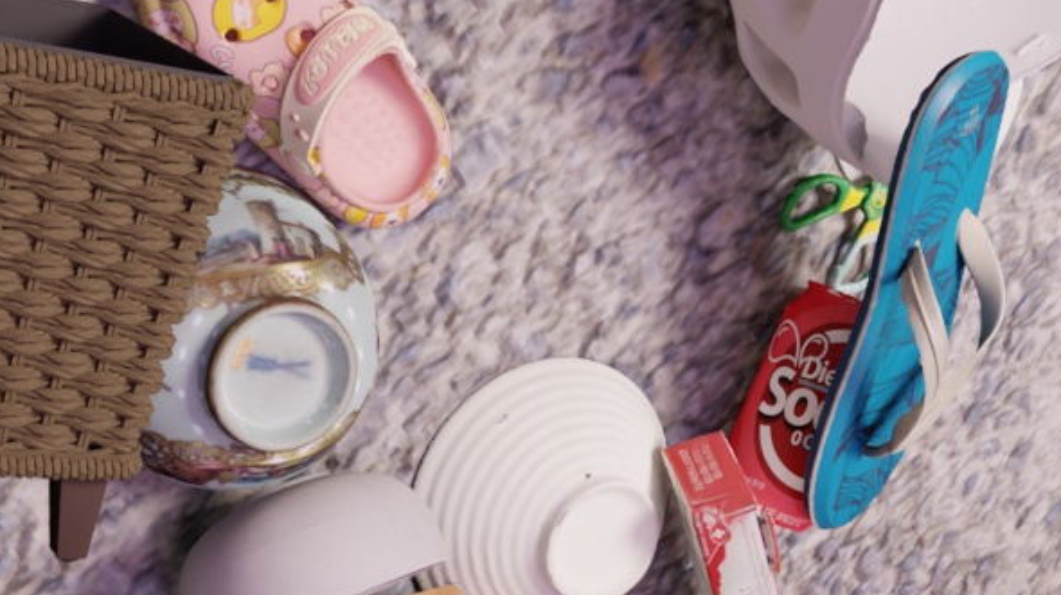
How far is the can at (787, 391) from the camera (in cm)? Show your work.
Edges: (825, 284), (775, 525)
Physical span parallel to the image plane ≈ 15.0 cm
Span in pixels = √((825 − 775)² + (525 − 284)²) = 246 px
Focal length ≈ 1650 px
Distance from the camera = focal length × physical span / span in pixels = 1650 × 15.0 / 246 = 100.6 cm
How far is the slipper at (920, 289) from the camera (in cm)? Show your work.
Edges: (989, 51), (847, 524)
Physical span parallel to the image plane ≈ 27.2 cm
Span in pixels = √((989 − 847)² + (524 − 51)²) = 494 px
Distance from the camera = focal length × physical span / span in pixels = 1650 × 27.2 / 494 = 90.9 cm
